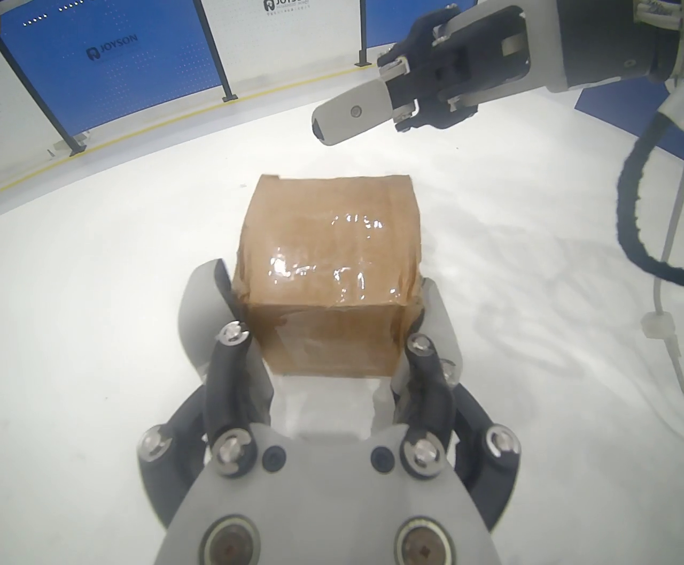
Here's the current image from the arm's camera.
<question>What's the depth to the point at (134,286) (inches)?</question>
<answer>About 8 inches from the camera.</answer>
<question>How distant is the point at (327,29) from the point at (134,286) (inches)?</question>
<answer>I get 130 inches.</answer>
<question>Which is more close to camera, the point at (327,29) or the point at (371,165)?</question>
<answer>The point at (371,165) sits closer.</answer>
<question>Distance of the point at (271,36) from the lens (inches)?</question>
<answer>89 inches from the camera.</answer>
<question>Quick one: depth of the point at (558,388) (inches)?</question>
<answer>Estimated at 5 inches.</answer>
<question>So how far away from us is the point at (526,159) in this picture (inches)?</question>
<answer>Maybe 11 inches.</answer>
